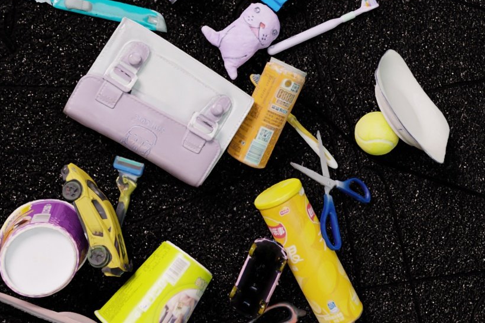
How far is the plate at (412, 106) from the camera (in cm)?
80.1
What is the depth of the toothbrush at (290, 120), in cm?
79.3
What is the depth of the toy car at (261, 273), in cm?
75.3
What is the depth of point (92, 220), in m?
0.650
